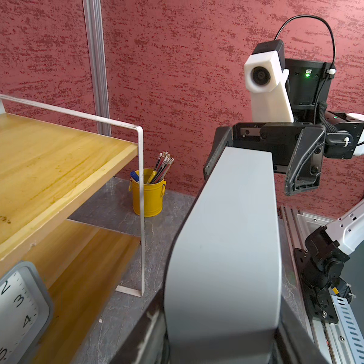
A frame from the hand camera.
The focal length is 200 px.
The spot at pixel (242, 91) lies at roughly 63 cm from the camera.
A straight line from the spot at pixel (106, 147) to the spot at pixel (20, 124) would be 12 cm long.
A straight line from the spot at pixel (49, 79) to the spot at pixel (350, 88) would be 84 cm long.
The Euclidean distance from the spot at pixel (297, 14) to the spot at pixel (128, 42) measures 51 cm.
The distance between the lens and the spot at pixel (350, 88) is 53 cm.
The spot at pixel (106, 147) has a depth from the camera of 28 cm.
The range offset of the spot at pixel (128, 42) beyond the spot at pixel (297, 14) is 18 cm.
